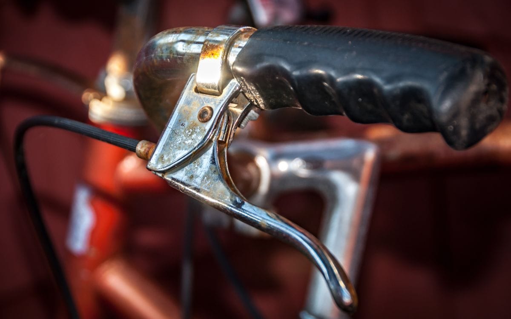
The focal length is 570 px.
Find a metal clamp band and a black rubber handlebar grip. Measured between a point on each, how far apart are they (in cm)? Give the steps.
Metal clamp band: at (216, 58), depth: about 22.0 cm
Black rubber handlebar grip: at (376, 79), depth: about 19.5 cm
Gap in the image plane: about 5.8 cm
Depth gap = 22.0 - 19.5 = 2.5 cm
Straight-line distance = sqrt(gap in the image plane^2 + depth gap^2) = sqrt(5.8^2 + 2.5^2) = 6.3 cm
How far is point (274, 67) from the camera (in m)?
0.21
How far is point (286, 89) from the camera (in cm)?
21.7
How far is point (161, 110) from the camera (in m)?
0.26
